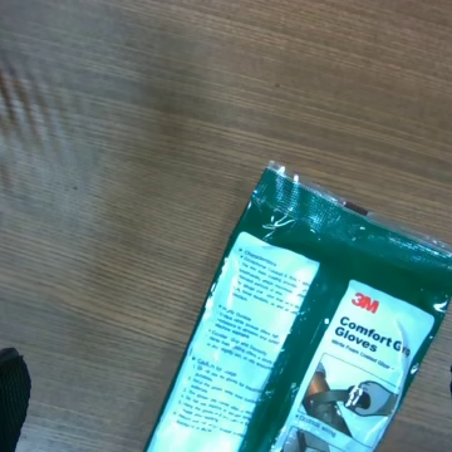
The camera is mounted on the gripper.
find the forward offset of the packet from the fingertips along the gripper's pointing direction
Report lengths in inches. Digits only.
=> 5.1
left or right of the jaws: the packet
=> right
